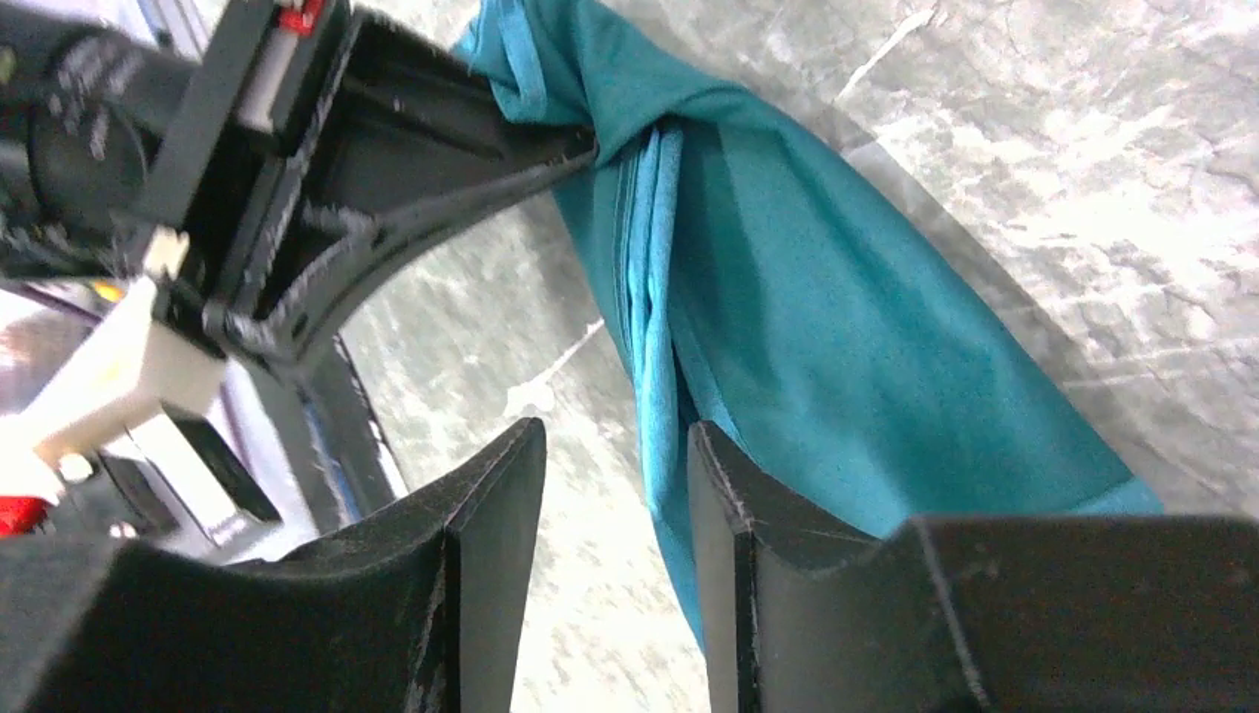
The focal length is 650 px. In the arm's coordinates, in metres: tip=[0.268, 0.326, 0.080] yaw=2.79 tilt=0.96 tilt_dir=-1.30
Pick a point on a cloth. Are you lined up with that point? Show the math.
Cloth: at (802, 327)
Where the gripper would land, going straight down: (765, 388)
Offset right in the picture ≈ 0.012 m
Offset up in the picture ≈ 0.019 m
Picture right, in the arm's axes = (cos(yaw), sin(yaw)) = (cos(2.79), sin(2.79)) = (-0.939, 0.344)
Picture up, in the arm's axes = (-sin(yaw), cos(yaw)) = (-0.344, -0.939)
Move = offset right · picture right + offset up · picture up = 0.012 · (-0.939, 0.344) + 0.019 · (-0.344, -0.939) = (-0.018, -0.014) m
Goal = tip + move = (0.268, 0.326) + (-0.018, -0.014) = (0.250, 0.312) m
Length of the move = √((-0.018)² + (-0.014)²) = 0.023 m
Lined up (within 0.02 m)? 0.023 ≥ 0.02, so no
